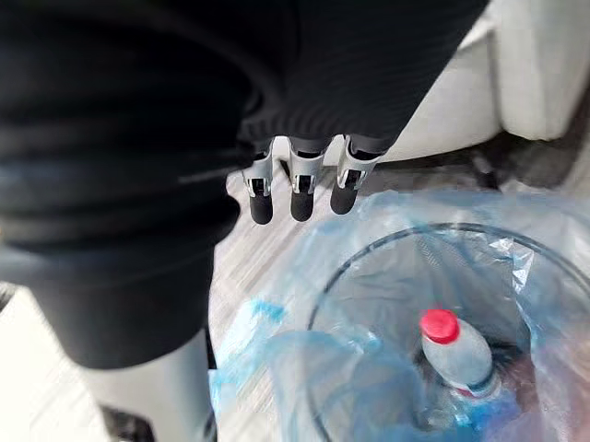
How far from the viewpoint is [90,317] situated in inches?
2.14

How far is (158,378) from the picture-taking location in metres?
0.064

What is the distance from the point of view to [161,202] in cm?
5.1

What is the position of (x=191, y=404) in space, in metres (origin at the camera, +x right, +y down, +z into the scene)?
(-0.024, 0.043, 0.070)

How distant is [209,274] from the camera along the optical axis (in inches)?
2.60

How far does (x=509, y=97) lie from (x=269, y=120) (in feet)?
1.304

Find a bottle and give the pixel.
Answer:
(456, 354)

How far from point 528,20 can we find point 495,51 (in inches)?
1.75

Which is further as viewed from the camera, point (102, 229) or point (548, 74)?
point (548, 74)

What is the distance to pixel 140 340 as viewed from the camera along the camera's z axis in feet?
0.195

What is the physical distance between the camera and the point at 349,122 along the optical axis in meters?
0.073

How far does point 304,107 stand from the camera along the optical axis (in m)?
0.065

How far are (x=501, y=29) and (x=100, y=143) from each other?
1.272 ft

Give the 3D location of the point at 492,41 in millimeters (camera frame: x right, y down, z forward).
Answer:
(214, -197, 283)

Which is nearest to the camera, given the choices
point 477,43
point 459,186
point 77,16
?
point 77,16

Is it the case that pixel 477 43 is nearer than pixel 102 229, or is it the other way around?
pixel 102 229

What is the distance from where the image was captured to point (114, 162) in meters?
0.044

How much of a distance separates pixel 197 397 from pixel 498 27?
39.7 cm
